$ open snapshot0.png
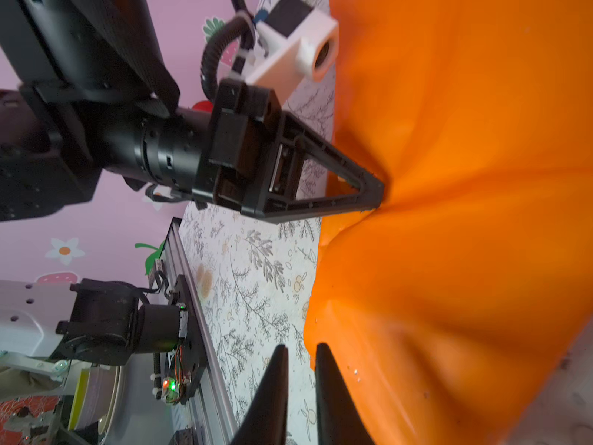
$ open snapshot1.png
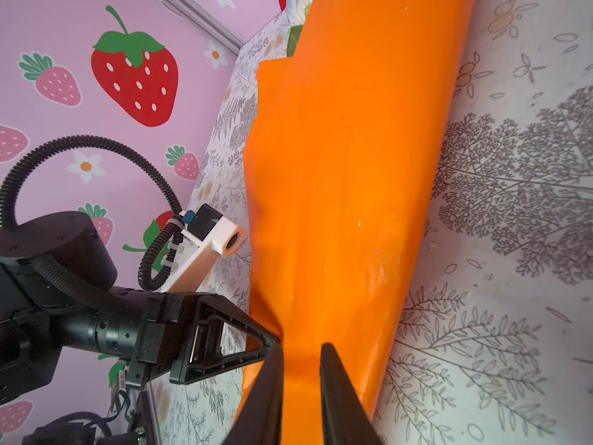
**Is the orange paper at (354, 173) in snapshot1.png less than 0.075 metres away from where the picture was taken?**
no

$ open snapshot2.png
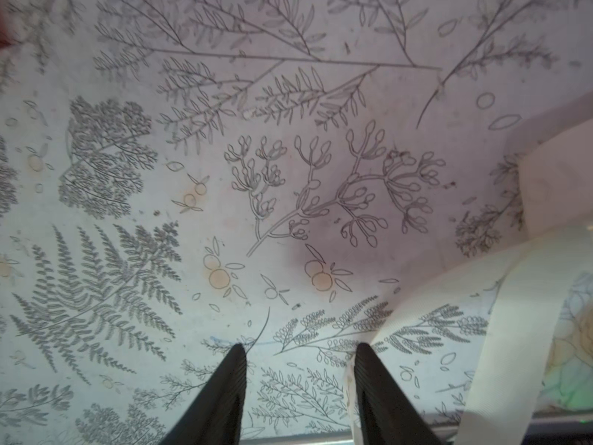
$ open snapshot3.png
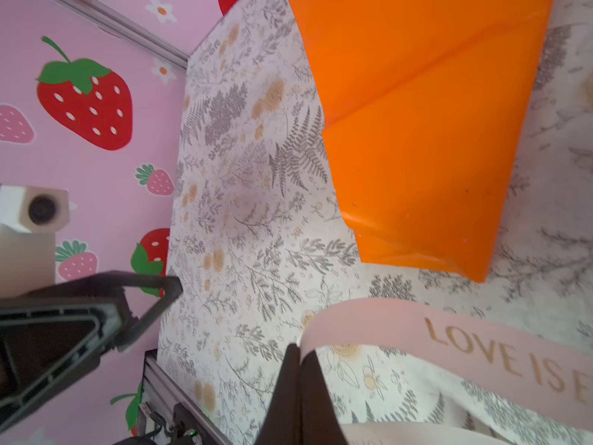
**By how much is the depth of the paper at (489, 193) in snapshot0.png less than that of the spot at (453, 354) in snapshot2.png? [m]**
0.029 metres

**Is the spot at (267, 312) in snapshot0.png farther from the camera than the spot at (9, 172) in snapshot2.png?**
yes

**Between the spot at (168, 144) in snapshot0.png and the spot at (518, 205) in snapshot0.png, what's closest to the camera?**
the spot at (518, 205) in snapshot0.png

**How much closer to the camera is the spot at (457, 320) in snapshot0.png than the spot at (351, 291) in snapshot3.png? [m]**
0.141 metres

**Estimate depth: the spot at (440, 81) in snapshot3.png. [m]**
0.170 metres

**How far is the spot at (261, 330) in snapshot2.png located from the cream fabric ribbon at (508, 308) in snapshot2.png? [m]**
0.125 metres

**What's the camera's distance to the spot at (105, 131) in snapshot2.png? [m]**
0.131 metres

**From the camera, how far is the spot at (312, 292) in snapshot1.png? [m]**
0.193 metres

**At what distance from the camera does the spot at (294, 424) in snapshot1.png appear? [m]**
0.178 metres

